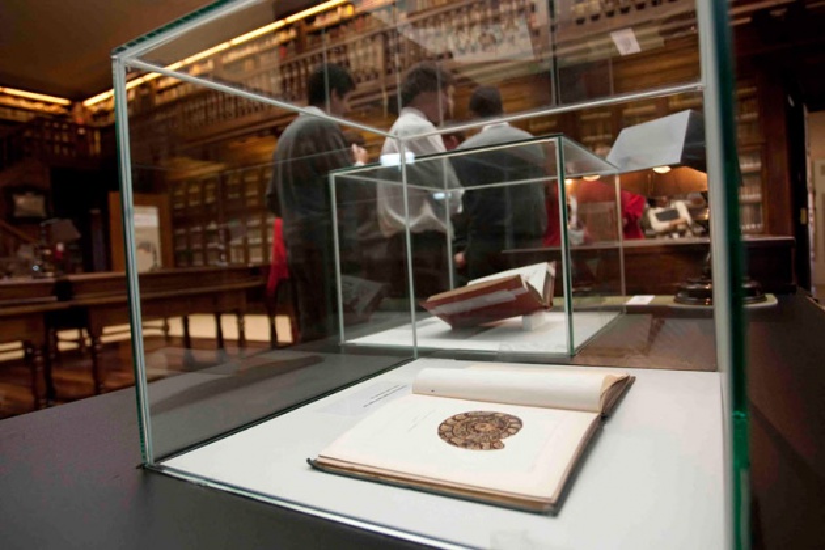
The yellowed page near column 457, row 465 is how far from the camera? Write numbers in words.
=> twenty-three inches
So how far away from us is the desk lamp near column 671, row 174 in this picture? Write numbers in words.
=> forty-seven inches
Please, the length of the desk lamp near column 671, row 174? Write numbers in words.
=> fifteen inches
